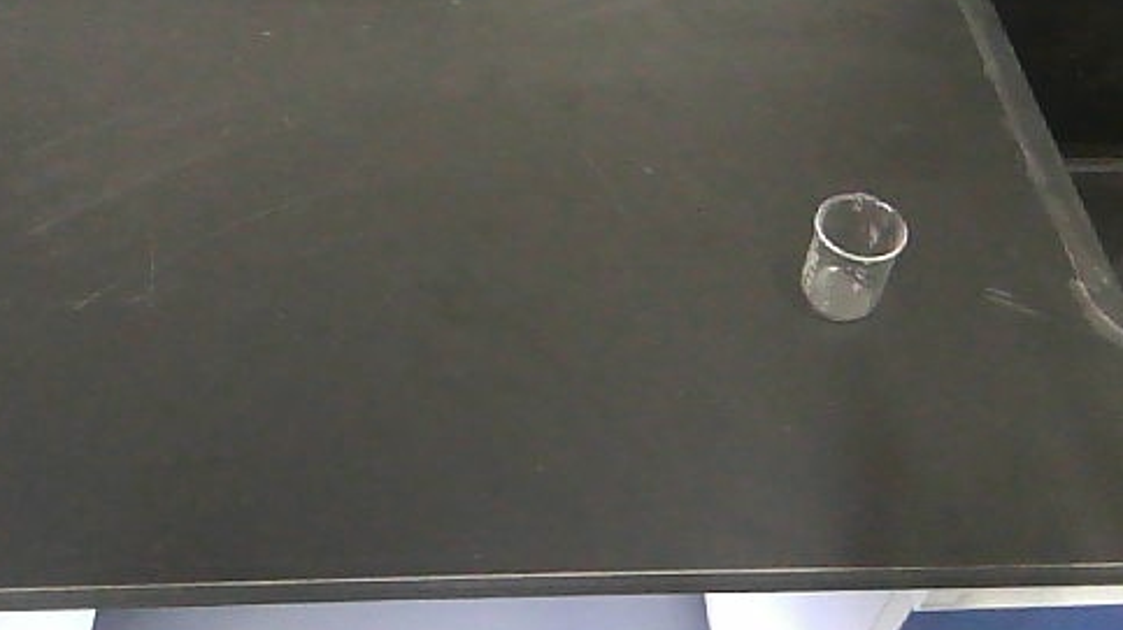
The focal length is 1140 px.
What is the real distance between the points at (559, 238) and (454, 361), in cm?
11.1
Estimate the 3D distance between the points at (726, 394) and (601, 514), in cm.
10.1
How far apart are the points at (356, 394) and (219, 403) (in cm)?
7.3
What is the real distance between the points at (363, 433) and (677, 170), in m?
0.262
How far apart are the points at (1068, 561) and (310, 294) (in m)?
0.420
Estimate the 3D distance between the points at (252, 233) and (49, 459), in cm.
17.2
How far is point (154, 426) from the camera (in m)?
0.599
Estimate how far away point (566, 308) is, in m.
0.657
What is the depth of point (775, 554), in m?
0.556
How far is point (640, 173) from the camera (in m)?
0.722
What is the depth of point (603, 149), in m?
0.736
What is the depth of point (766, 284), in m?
0.656
